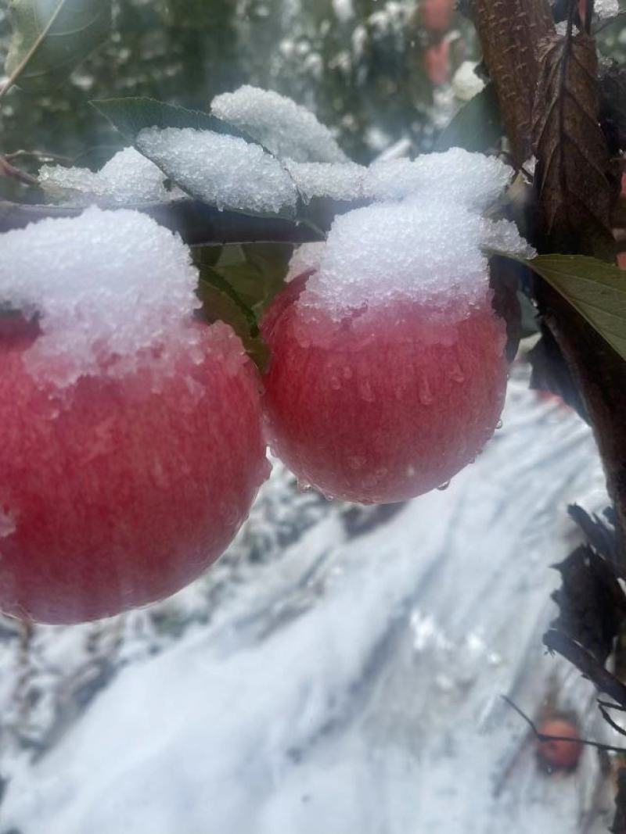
[request] What is the depth value of the leaf with snow at [205, 156]?
Options: 635 millimeters | 366 millimeters
[reply] 366 millimeters
[request] If I'm looking through this camera, how far away is the dried leaf at [571, 148]?
Options: 713 millimeters | 388 millimeters
[reply] 388 millimeters
